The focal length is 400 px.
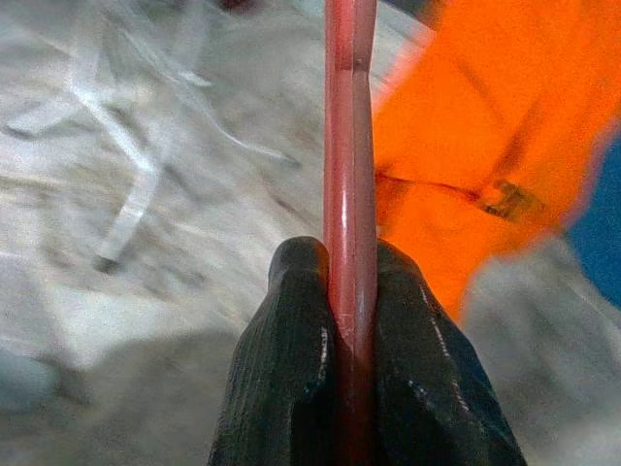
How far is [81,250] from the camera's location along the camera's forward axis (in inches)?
35.05

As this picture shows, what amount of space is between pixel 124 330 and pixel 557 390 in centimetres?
95.3

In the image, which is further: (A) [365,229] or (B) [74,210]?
(B) [74,210]

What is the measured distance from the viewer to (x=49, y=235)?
90.2cm

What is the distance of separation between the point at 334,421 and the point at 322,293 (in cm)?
2.1

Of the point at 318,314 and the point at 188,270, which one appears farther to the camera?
the point at 188,270

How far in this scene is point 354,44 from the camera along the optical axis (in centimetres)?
8.9

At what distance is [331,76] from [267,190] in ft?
3.225

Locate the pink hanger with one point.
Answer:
[349,147]

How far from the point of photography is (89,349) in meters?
0.805

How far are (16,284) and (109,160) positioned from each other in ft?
1.256

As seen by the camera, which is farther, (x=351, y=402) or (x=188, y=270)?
(x=188, y=270)

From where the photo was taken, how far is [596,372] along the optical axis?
91.5cm

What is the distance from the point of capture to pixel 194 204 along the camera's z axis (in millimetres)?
1002

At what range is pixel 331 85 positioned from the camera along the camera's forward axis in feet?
0.302

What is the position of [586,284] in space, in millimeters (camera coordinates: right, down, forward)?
(723, 139, 1051)

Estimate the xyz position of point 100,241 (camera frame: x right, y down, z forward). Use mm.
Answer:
(-496, 19, 909)

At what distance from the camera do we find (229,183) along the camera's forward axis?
1.058m
